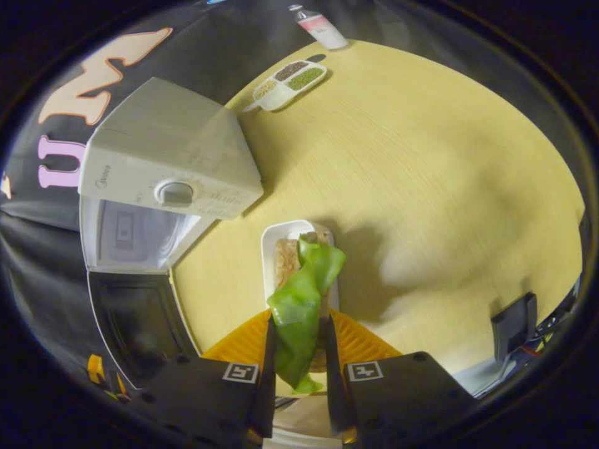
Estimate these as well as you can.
- camera depth of the green lettuce leaf at (300,305): 0.101m
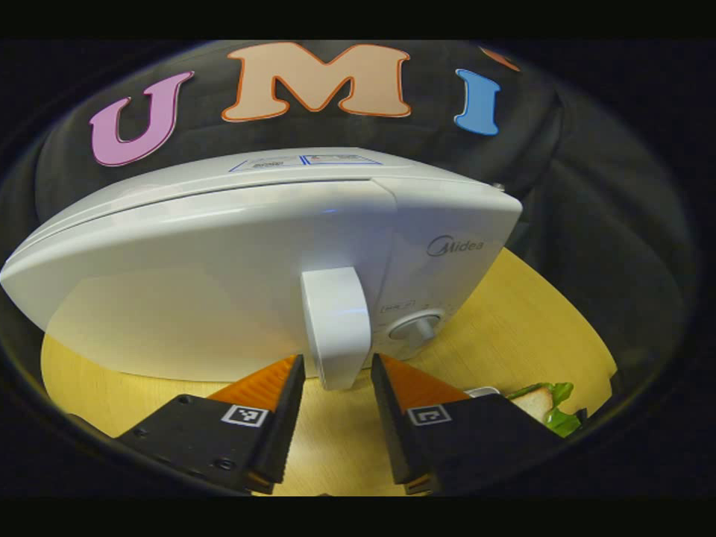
- camera depth of point (526,335): 0.299m
